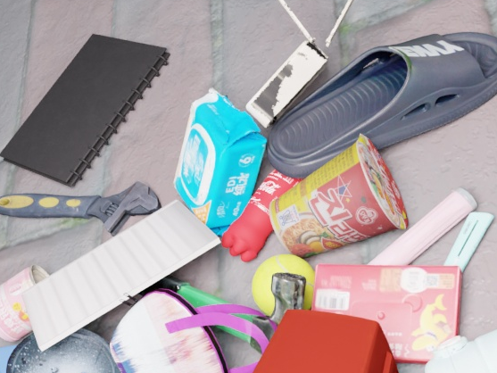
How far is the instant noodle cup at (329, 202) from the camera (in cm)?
81.4
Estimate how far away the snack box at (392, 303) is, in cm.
75.2
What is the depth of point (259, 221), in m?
0.862
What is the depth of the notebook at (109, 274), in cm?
88.0
